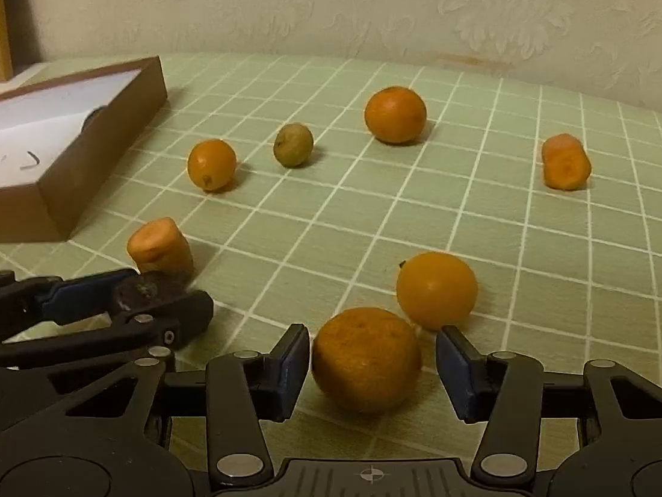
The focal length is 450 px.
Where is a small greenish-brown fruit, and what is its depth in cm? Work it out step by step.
Location: (293, 141)
Endpoints: (293, 123), (293, 167)
Apparent span = 167 − 123 = 44 px
Actual span ≈ 2.9 cm
Depth = focal length × actual span ÷ apparent span = 450 × 2.9 ÷ 44 = 29.7 cm
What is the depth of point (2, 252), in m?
0.23
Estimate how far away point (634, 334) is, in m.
0.18
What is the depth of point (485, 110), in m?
0.35
